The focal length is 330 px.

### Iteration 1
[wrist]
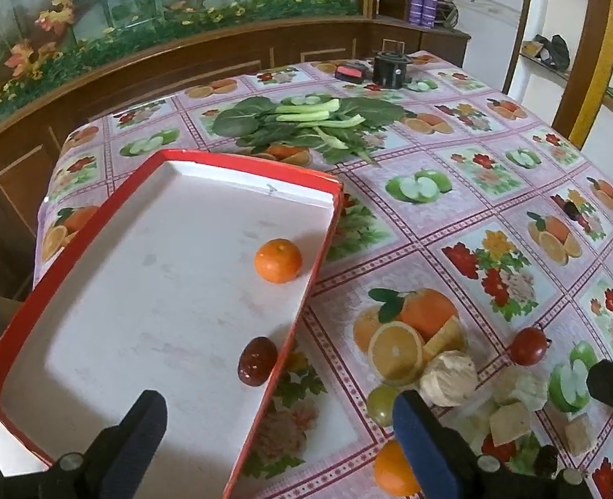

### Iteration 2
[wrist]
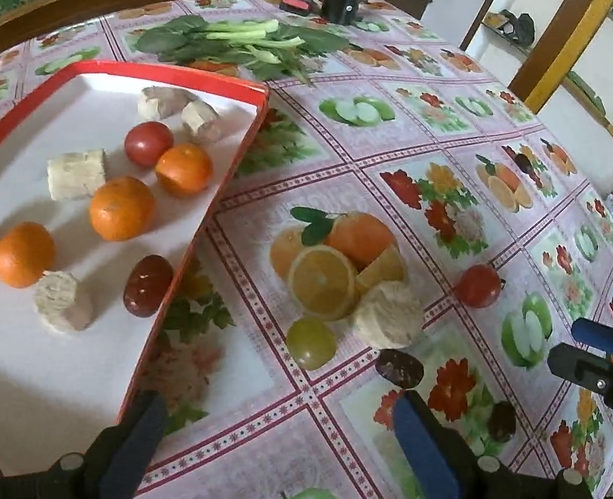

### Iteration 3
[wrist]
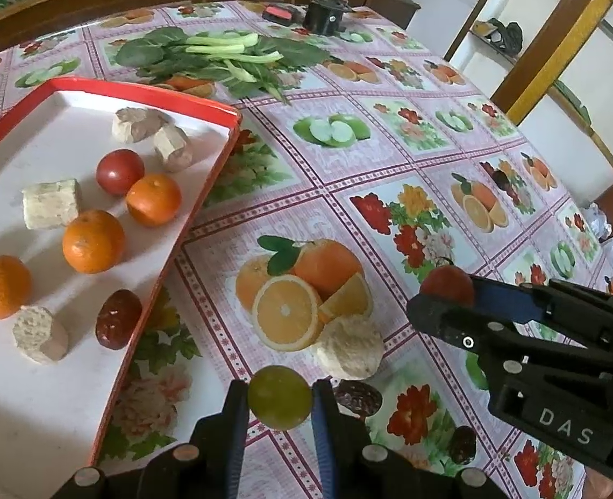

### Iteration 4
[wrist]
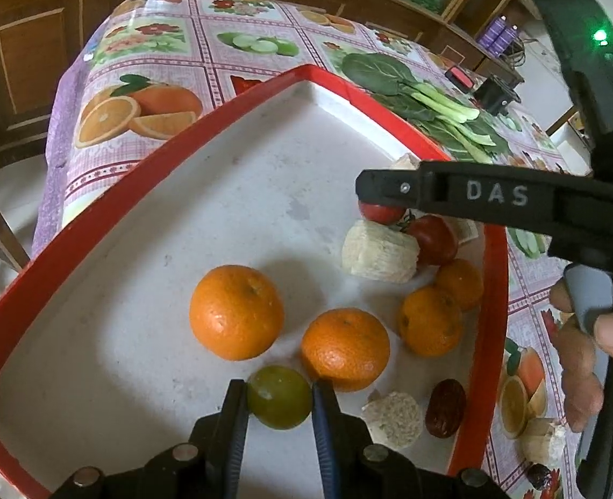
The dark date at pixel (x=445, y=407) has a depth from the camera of 14.2 cm.
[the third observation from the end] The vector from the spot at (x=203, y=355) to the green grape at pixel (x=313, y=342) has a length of 5.4 cm.
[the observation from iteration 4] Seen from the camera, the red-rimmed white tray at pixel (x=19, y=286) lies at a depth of 8.0 cm.
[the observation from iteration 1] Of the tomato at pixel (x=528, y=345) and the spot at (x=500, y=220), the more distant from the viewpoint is the spot at (x=500, y=220).
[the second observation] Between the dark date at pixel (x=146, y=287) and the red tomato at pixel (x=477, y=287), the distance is 19.1 cm.
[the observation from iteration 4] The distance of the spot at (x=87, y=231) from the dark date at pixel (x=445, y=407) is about 18.1 cm.
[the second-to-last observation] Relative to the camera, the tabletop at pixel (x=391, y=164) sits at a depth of 30.4 cm.
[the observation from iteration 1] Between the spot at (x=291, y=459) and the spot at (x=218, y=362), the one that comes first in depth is the spot at (x=291, y=459).
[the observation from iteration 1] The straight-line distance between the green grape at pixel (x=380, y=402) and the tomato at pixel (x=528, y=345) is 12.4 cm.
